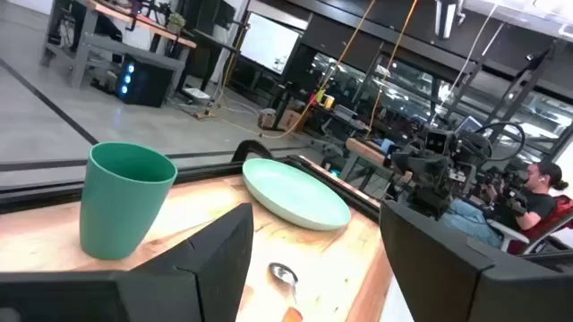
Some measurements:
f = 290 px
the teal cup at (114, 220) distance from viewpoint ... 10.5 in
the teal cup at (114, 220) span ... 4.7 in
